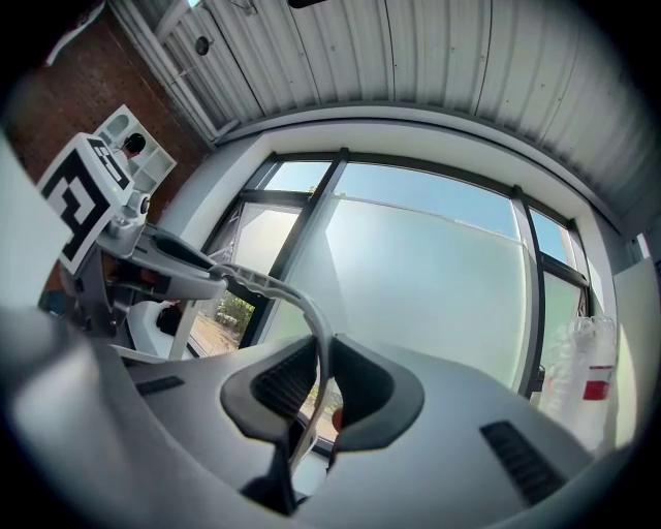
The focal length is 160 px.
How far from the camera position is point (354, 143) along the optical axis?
123.5cm

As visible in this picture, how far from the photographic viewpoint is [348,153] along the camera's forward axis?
4.384 feet

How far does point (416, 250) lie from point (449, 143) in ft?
3.110

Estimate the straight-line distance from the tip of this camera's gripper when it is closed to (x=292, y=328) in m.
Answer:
0.875

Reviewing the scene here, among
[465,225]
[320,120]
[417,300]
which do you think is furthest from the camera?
[320,120]

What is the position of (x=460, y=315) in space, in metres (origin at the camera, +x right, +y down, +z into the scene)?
(0.727, 0.305, 0.691)

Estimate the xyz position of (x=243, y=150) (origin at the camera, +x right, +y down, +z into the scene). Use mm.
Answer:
(-925, -1188, 1340)

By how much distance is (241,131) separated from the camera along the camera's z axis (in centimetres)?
150.5

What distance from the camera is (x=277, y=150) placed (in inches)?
62.19

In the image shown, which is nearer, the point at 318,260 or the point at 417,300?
the point at 417,300

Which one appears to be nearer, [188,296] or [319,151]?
[188,296]

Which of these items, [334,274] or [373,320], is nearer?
[373,320]

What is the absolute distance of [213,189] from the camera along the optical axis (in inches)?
45.15

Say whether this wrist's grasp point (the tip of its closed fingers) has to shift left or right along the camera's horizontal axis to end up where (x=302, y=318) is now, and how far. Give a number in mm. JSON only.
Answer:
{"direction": "left", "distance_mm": 157}

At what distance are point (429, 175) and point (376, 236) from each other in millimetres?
810

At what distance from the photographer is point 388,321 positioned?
77.7cm

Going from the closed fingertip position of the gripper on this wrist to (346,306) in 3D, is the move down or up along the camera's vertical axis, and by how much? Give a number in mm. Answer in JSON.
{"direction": "down", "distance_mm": 206}

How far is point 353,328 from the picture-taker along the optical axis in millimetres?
805

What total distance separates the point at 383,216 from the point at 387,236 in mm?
164

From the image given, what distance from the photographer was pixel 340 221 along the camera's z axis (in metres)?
1.105

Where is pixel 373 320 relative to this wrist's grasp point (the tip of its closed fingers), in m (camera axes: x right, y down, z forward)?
(0.246, 0.273, 0.692)

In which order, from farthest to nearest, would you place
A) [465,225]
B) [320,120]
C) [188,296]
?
[320,120] → [465,225] → [188,296]

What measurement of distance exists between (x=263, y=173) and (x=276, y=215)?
2.231 feet

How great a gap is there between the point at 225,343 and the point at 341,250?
1101 mm

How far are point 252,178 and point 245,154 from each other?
0.263 metres

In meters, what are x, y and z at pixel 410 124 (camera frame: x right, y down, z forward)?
(0.640, -1.078, 0.912)

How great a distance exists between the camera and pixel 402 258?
89.7 centimetres
